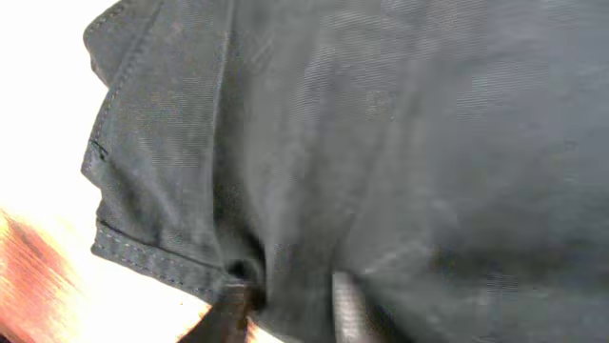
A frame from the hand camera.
Operator: Work out how far point column 151, row 90 is from the camera's viewpoint. Report lengths in inches.
Robot: Along the camera's viewing axis, point column 151, row 90 is 5.0 in out.
Operator: What's the z-distance of the dark cloth at column 382, row 143 from the camera? Report lengths in inches.
Robot: The dark cloth at column 382, row 143 has a depth from the camera of 4.1 in.
Operator: Say whether point column 362, row 299 is located less than 4.3 in from the camera that shot this. Return a boolean.
Robot: True
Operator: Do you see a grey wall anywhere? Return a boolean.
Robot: False
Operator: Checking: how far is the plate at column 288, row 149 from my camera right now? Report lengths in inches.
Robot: I can't answer that: there isn't a plate in the photo.
